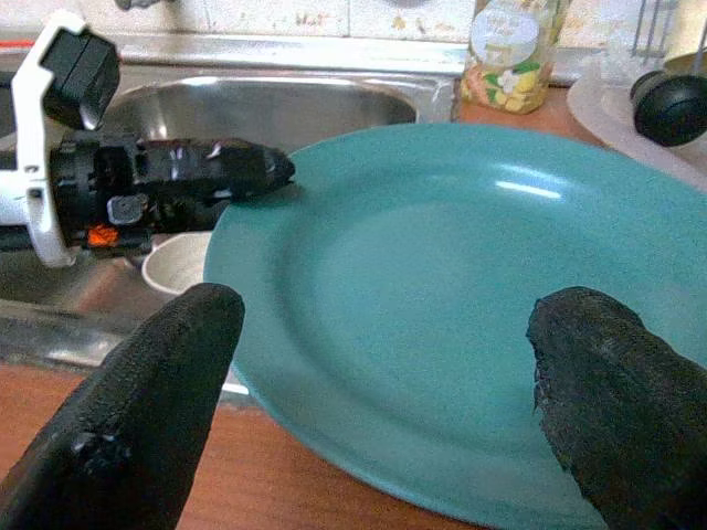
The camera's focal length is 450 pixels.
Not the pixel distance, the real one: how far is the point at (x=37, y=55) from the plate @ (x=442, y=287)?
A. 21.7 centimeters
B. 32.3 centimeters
A
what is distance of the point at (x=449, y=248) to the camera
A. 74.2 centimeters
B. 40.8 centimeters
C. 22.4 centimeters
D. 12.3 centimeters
C
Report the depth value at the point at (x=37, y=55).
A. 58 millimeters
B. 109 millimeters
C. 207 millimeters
C
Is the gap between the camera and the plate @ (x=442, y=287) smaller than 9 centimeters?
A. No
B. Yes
A
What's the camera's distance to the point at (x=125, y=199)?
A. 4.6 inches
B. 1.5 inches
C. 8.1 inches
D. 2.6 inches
C
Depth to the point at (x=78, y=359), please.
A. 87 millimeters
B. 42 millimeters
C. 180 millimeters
C
